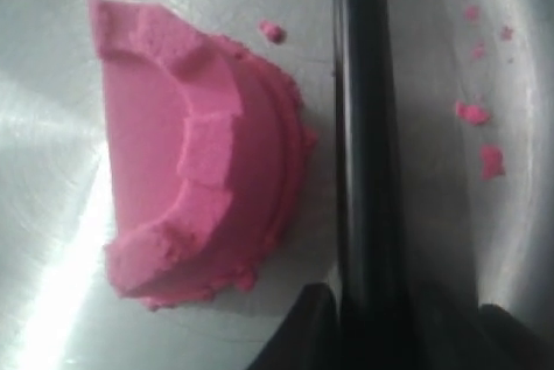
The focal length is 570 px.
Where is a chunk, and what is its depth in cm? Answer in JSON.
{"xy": [196, 168], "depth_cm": 12.0}
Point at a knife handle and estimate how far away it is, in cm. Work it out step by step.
Position in the image: (371, 238)
Endpoints: (337, 209), (401, 204)
Span in the image = √((401 - 337)² + (209 - 204)²) = 64 px
Real span ≈ 1.5 cm
Distance = focal length × real span / span in the image = 570 × 1.5 / 64 = 13.4 cm
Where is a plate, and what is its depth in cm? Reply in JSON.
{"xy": [441, 197], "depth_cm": 15.2}
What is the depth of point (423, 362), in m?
0.106
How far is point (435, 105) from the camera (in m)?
0.156
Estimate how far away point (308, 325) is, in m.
0.099
